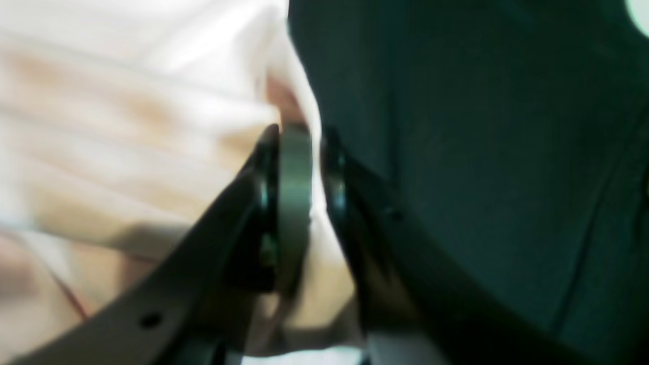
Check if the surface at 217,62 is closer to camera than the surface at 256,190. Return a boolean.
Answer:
false
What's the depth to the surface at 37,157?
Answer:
0.156 metres
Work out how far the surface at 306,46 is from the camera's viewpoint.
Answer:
0.199 metres
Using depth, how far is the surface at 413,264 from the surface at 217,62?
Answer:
0.140 metres
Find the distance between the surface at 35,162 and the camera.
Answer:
0.154 metres
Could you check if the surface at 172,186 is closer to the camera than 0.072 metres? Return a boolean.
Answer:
false
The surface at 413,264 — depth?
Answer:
0.071 metres
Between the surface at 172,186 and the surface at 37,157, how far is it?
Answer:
0.057 metres
